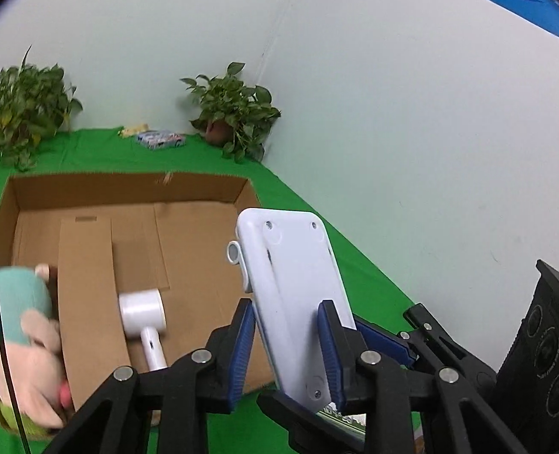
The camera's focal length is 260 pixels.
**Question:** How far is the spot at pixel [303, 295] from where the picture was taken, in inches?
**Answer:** About 5.2 inches

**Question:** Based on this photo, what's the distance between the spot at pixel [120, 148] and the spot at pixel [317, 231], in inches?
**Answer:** About 37.8 inches

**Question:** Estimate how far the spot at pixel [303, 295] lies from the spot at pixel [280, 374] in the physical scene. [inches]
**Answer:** About 1.7 inches

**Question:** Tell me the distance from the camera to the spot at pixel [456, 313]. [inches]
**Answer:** About 21.4 inches

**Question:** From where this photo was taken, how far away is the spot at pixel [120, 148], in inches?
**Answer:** About 32.5 inches

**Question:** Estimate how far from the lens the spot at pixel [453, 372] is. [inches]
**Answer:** About 2.4 inches

